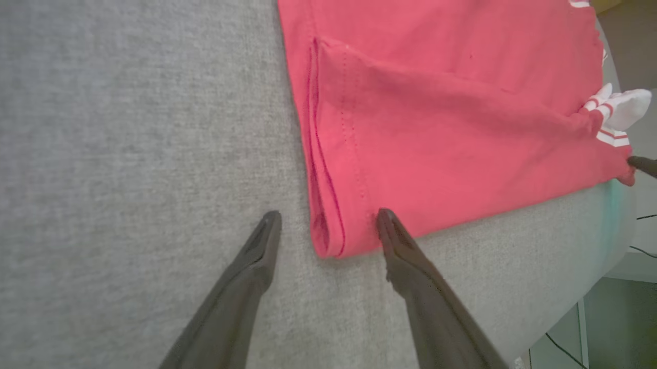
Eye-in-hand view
[request] Depth order question: does the spot at pixel column 286, row 65 come after the spot at pixel column 77, row 331 going away from the camera?
[reply] yes
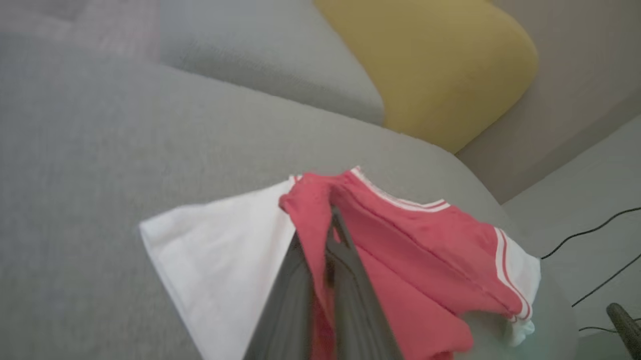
[request] Depth order question: does the spot at pixel column 108, row 201 come after the spot at pixel column 576, row 67 going away from the camera?
[reply] no
